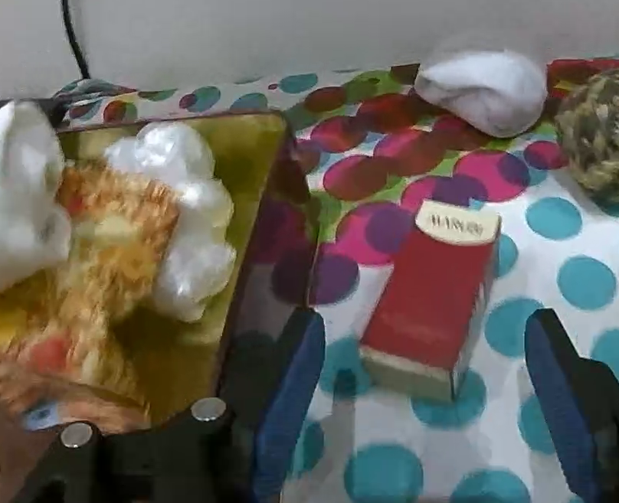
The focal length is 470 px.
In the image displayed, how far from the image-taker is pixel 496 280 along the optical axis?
16.7 centimetres

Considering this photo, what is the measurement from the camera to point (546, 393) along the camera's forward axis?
0.302 ft

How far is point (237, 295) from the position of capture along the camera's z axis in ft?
0.41

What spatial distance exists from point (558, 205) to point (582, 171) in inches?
0.80

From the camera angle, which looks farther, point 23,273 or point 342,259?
point 342,259

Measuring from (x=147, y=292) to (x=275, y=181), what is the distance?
59mm

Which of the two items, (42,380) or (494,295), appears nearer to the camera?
(42,380)

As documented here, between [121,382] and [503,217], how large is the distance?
15.8 cm

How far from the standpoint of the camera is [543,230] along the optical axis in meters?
0.17

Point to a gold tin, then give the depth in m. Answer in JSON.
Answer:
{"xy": [255, 153], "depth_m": 0.181}

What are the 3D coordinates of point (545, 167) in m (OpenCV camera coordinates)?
(0.108, -0.038, 0.194)

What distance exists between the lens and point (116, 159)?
6.54 inches

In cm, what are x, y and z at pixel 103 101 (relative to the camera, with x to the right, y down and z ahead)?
(-15.2, -9.8, 30.0)

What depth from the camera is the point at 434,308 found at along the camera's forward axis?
136 mm

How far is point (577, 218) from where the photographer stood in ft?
0.57

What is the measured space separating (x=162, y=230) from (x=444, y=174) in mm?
127

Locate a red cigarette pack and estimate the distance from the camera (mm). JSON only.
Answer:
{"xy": [430, 298], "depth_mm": 138}

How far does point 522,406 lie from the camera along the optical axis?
13.6 centimetres

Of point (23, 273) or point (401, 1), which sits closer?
point (23, 273)
